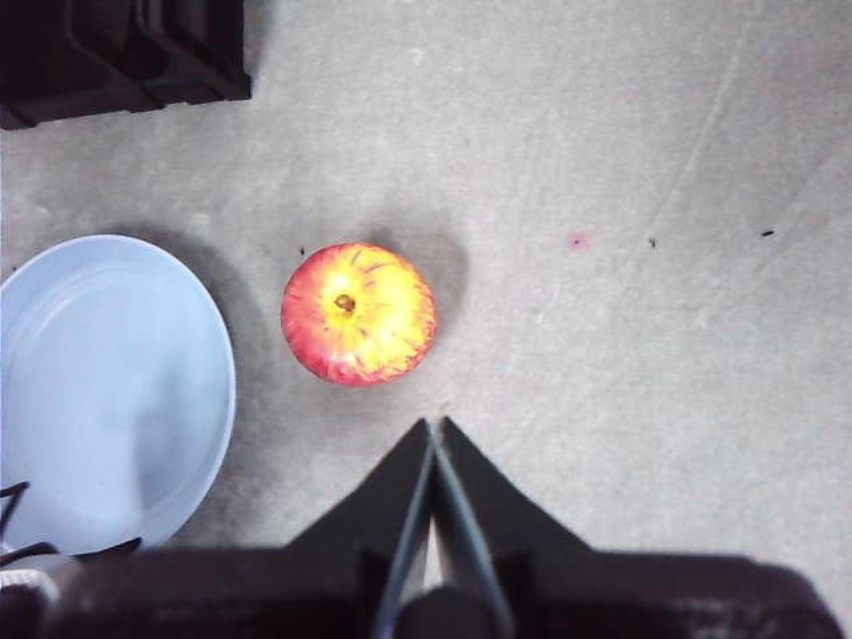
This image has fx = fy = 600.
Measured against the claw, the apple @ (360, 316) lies left.
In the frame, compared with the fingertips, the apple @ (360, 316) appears higher.
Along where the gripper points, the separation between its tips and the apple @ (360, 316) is 151 millimetres.
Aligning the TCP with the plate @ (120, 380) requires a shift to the left.
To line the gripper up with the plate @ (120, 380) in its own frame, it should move 203 millimetres left and 106 millimetres down.
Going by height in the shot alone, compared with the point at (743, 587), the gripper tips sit higher.
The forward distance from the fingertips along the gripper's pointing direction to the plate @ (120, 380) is 233 millimetres.
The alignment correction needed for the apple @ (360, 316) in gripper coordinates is 36 millimetres left and 30 millimetres down.
